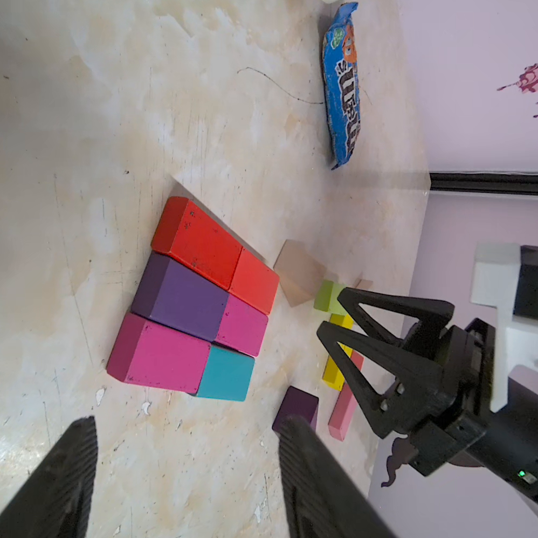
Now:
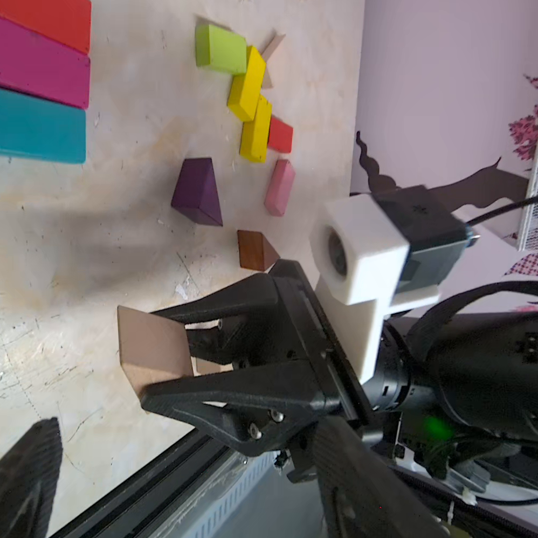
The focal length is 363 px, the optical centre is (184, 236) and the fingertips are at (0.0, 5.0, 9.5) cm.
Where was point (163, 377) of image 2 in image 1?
out of view
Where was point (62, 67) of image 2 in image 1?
[254, 327]
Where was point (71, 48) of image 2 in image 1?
[262, 312]
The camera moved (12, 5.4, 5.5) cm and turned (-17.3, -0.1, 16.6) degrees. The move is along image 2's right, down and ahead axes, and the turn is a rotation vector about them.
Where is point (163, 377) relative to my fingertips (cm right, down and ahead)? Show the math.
In image 1: out of view, so can't triangulate
Estimated depth ≈ 16.6 cm
Right of the camera ≈ -0.9 cm
Down from the camera ≈ 6.1 cm
From the fingertips = (right, down, depth) − fingertips = (-0.9, 6.1, 16.6) − (0.0, 5.0, 9.5) = (-0.9, 1.1, 7.1) cm
If I closed now, would that point be between the fingertips? no
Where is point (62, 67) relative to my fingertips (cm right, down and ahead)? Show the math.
In image 1: (254, 327)
Lens distortion: small
With the camera's turn undone = (254, 327) rotated by (17.3, 0.1, -16.6) degrees = (260, 194)
Parallax in x = 260 − 62 = 198 px
Pixels from centre = 260 − 184 = 76 px
Depth = (focal length × move right − pixels from centre × move ahead) ÷ parallax = (363 × 12 − 76 × 5.5) ÷ 198 = (4356 − 418) ÷ 198 = 3938 ÷ 198 = 19.9 cm
Right of the camera ≈ -6.7 cm
Down from the camera ≈ -8.7 cm
From the fingertips = (right, down, depth) − fingertips = (-6.7, -8.7, 19.9) − (0.0, 5.0, 9.5) = (-6.7, -13.7, 10.4) cm
If I closed now, would that point be between the fingertips? no
